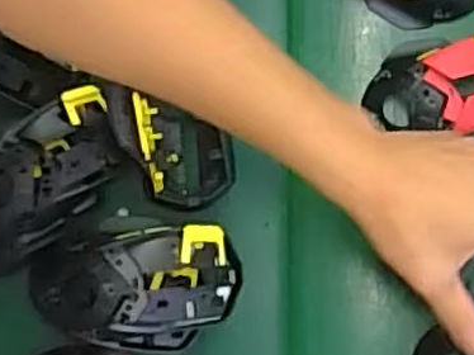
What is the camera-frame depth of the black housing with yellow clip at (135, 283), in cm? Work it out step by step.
Opposite edges: (27, 275), (239, 292)
Actual size parallel to the image plane ≈ 13.4 cm
Size in pixels = √((239 − 27)² + (292 − 275)²) = 213 px
Focal length ≈ 820 px
Distance from the camera = focal length × actual size ÷ size in pixels = 820 × 13.4 ÷ 213 = 51.6 cm
